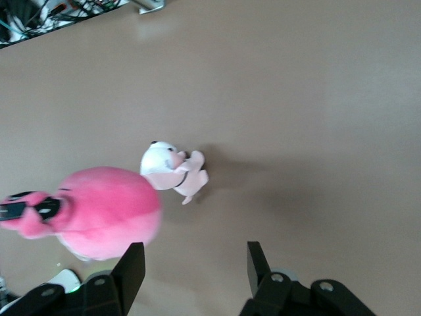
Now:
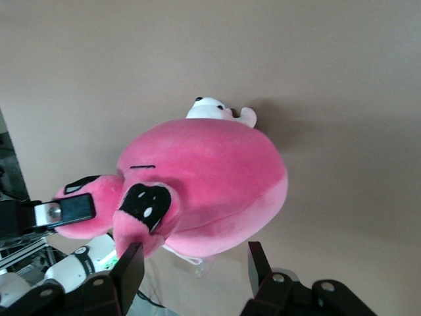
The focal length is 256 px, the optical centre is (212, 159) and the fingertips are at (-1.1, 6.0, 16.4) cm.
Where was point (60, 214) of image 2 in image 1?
[6, 213]
